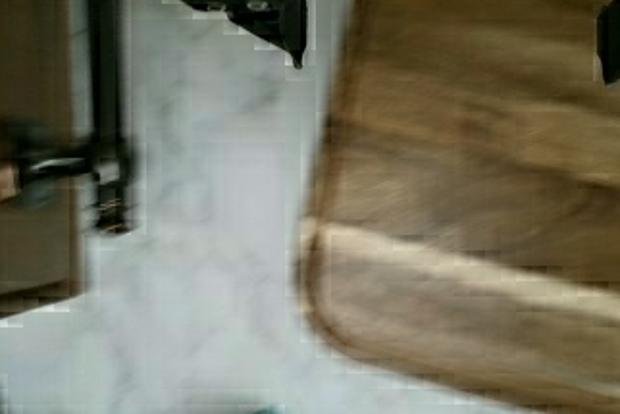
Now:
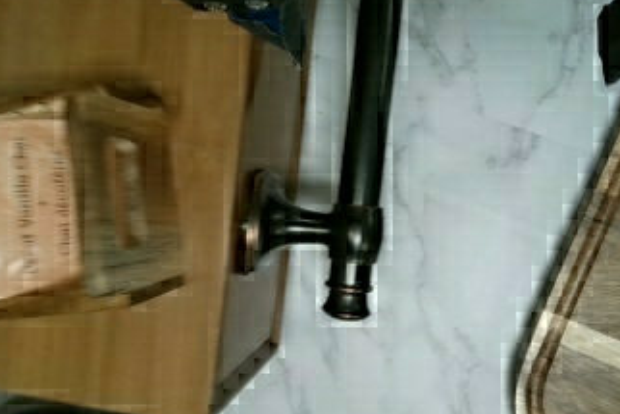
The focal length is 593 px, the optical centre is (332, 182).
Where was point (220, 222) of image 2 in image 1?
out of view
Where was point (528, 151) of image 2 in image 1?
[278, 89]
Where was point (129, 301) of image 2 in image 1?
out of view
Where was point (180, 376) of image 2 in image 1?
out of view
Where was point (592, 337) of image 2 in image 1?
[347, 233]
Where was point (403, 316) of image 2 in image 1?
[193, 249]
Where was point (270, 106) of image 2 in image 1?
[17, 60]
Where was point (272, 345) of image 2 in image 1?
[71, 291]
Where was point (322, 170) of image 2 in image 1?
hidden
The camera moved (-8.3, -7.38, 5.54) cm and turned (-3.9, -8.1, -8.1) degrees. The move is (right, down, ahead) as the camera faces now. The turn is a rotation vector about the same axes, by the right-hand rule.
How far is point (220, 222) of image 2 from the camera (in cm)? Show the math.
In image 1: out of view, so can't triangulate
Depth by eye ≈ 24.8 cm
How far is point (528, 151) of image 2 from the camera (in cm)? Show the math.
In image 1: (278, 89)
Lens distortion: small
With the camera's turn undone = (278, 89) rotated by (3.9, 8.1, 8.1) degrees = (378, 47)
Disparity in x = 378 - 528 = -150 px
Pixels from centre = 378 - 332 = 46 px
Depth = (focal length · move right - pixels from centre · move ahead) / disparity = (593 · (-8.3) - 46 · 5.54) / (-150) = (-4921.9 - 254.84) / (-150) = -5176.74 / (-150) = 34.5 cm
